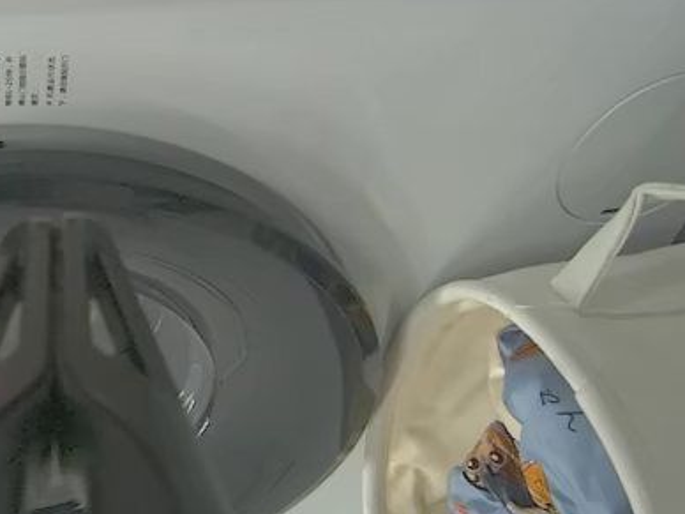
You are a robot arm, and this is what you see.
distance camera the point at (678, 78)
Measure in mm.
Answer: 549 millimeters.
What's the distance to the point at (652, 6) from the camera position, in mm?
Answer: 499 millimeters.
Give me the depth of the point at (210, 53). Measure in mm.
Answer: 418 millimeters.
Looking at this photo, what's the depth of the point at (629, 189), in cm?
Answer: 60.9 centimeters.
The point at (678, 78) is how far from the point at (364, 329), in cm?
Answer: 22.3 centimeters.
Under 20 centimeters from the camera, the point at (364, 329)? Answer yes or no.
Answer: No.
